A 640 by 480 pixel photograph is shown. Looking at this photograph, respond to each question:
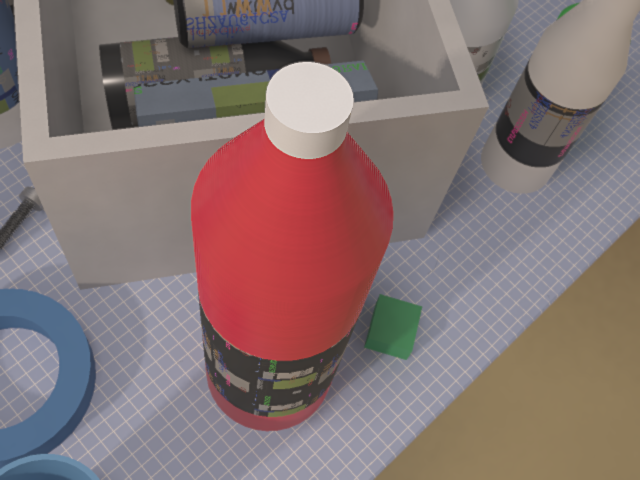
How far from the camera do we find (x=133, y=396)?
52.2cm

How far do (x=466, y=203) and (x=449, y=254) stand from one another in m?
0.049

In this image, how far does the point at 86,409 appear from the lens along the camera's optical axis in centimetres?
51.2

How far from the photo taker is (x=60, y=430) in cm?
48.5

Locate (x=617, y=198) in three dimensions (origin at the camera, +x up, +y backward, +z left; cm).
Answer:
(3.4, -63.5, -24.5)

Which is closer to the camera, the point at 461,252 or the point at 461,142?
the point at 461,142

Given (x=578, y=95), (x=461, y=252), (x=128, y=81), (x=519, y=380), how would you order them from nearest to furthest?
(x=578, y=95) < (x=128, y=81) < (x=461, y=252) < (x=519, y=380)

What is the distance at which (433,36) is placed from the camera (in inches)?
18.94

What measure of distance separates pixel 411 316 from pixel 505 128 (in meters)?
0.162

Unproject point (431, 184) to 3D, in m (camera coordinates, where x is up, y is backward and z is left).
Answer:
(0.038, -0.521, -0.075)

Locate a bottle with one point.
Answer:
(286, 249)

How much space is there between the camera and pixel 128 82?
1.831 feet

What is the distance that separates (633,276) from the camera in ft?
5.036

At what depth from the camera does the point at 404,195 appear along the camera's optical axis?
0.527m

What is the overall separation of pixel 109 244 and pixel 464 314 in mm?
261

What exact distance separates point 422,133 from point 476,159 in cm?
19.1

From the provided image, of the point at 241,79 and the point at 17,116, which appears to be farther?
the point at 17,116

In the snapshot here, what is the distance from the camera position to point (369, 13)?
0.608 metres
